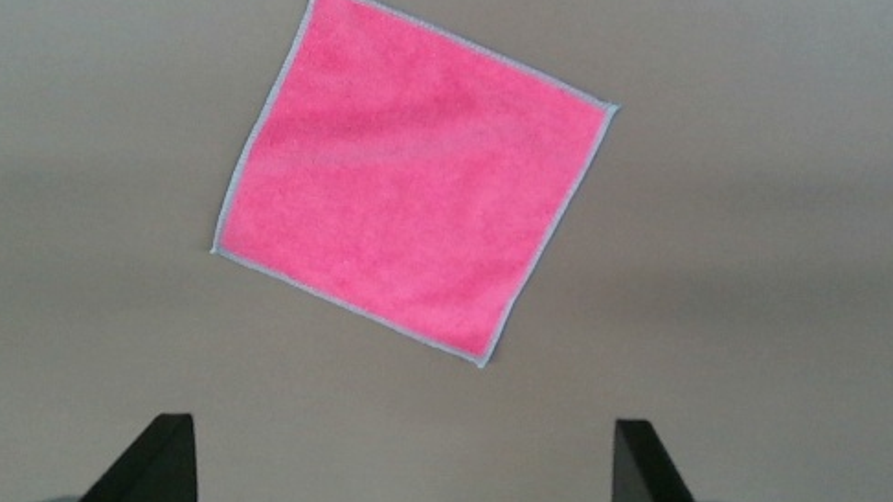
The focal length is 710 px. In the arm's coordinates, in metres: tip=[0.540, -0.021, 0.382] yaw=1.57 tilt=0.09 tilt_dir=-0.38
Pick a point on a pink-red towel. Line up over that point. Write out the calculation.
Pink-red towel: pixel (412, 171)
Going straight down, the gripper lands at: (454, 153)
Error right in the image ≈ -0.033 m
Error up in the image ≈ -0.014 m
Image right, in the arm's axes = (cos(yaw), sin(yaw)) = (cos(1.57), sin(1.57)) = (0.001, 1.000)
Image up, in the arm's axes = (-sin(yaw), cos(yaw)) = (-1.000, 0.001)
Move = error right × image right + error up × image up = -0.033 × (0.001, 1.000) + (-0.014) × (-1.000, 0.001) = (0.014, -0.033) m
Goal = tip + move = (0.540, -0.021) + (0.014, -0.033) = (0.554, -0.054) m
Distance to move = √(0.014² + (-0.033)²) = 0.036 m
Lined up before moving (within 0.02 m)? 0.036 ≥ 0.02, so no
